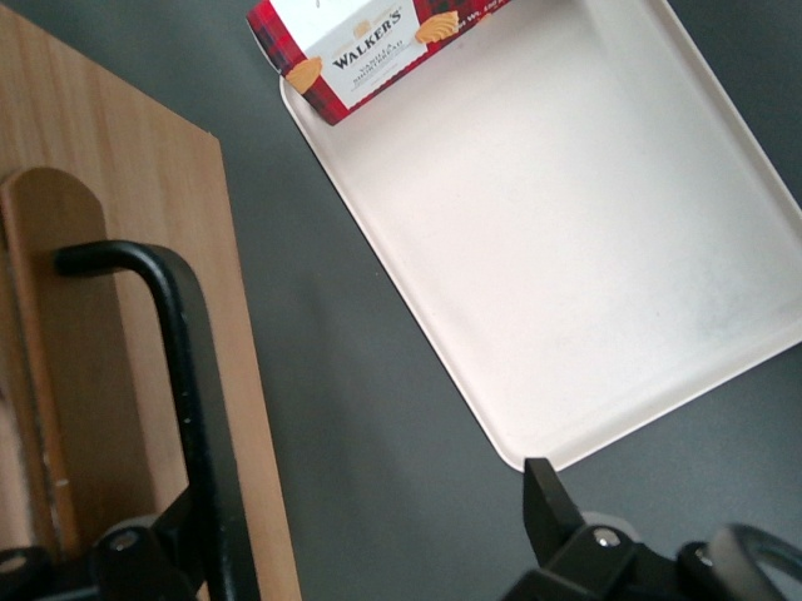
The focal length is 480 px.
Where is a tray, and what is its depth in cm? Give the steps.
Pixel: (564, 194)
Edges: (468, 34), (688, 400)
Size in pixels = √((688 - 468)² + (400 - 34)²) = 427 px
Actual size ≈ 31.9 cm
Depth = focal length · actual size / size in pixels = 480 · 31.9 / 427 = 35.9 cm
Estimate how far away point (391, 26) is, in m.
0.31
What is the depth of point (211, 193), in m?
0.24
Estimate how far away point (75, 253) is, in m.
0.13
